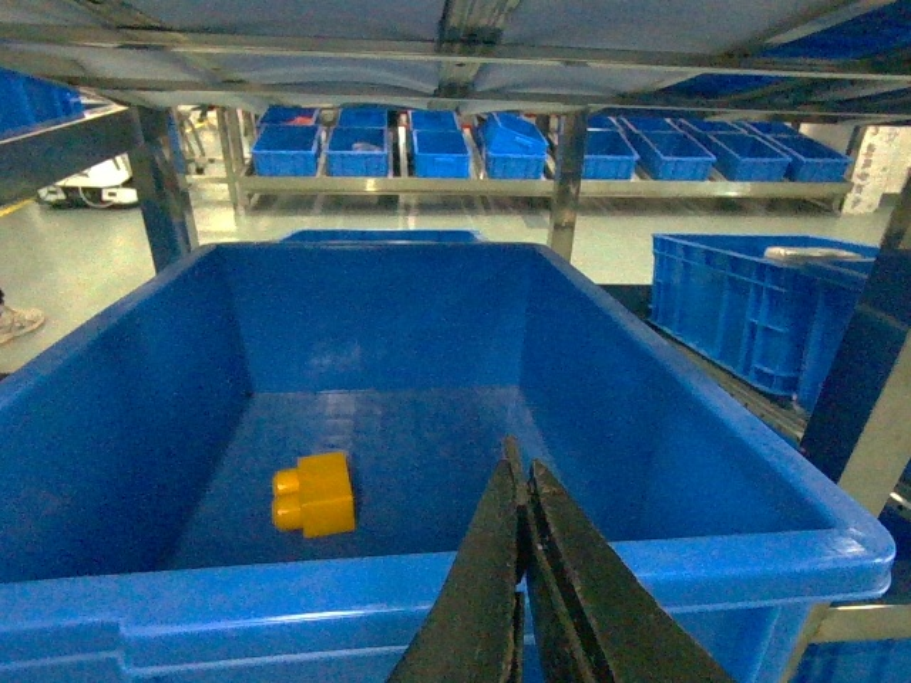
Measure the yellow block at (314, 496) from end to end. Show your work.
True size ≈ 6.0 cm
Edge pixels: (273, 503), (352, 490)
Size in the image = √((352 − 273)² + (503 − 490)²) = 80 px
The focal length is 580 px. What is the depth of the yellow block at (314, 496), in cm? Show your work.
Distance from the camera = focal length × true size ÷ size in the image = 580 × 6.0 ÷ 80 = 43.5 cm
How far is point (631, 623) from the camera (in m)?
0.065
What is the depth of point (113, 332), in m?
0.355
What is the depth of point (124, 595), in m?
0.155
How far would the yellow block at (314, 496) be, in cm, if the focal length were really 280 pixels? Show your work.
Distance from the camera = focal length × true size ÷ size in the image = 280 × 6.0 ÷ 80 = 21.0 cm
